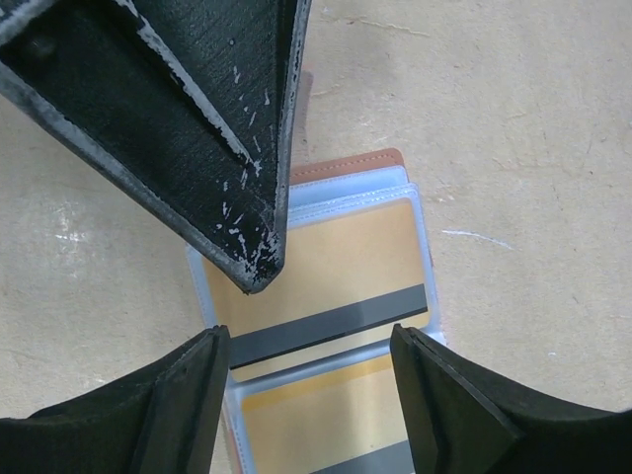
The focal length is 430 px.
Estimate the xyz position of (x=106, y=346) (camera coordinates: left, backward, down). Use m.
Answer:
(0.087, -0.176, 0.045)

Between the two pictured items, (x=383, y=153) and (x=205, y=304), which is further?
(x=383, y=153)

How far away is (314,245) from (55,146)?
0.122 metres

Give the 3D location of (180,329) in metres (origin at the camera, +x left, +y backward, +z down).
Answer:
(0.058, -0.181, 0.039)

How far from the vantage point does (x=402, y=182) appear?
20.5 cm

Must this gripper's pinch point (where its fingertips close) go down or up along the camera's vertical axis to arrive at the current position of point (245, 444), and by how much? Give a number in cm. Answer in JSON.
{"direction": "down", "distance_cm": 4.9}

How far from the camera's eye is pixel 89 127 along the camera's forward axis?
8.2 centimetres

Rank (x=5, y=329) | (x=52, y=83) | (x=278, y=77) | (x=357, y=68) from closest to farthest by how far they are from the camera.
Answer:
(x=52, y=83) < (x=278, y=77) < (x=5, y=329) < (x=357, y=68)

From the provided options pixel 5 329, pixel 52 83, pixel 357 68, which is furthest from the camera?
pixel 357 68

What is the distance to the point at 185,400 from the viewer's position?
0.320 feet

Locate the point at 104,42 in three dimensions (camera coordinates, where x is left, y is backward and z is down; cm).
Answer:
(4.0, -8.1, -3.7)

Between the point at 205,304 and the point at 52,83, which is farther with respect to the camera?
the point at 205,304

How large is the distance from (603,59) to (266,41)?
0.225m

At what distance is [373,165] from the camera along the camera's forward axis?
20.5 centimetres

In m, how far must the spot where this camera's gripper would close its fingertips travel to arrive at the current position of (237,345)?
0.048

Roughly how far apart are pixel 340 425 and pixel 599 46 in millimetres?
243

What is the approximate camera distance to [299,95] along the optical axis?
0.207 m

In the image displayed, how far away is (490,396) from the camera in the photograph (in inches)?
3.15

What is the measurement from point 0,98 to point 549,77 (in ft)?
0.879

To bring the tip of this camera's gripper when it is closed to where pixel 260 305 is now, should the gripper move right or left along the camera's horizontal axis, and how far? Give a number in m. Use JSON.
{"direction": "left", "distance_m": 0.022}

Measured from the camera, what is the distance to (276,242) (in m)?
0.116

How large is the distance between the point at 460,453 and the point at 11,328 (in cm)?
17.8

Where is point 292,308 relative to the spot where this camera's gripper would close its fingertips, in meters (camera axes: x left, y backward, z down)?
(0.008, -0.043, -0.006)

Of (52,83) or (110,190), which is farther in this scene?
(110,190)

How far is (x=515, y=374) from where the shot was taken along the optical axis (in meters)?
0.197

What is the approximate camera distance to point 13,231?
17.9 cm

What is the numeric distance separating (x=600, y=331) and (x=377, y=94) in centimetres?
15.9
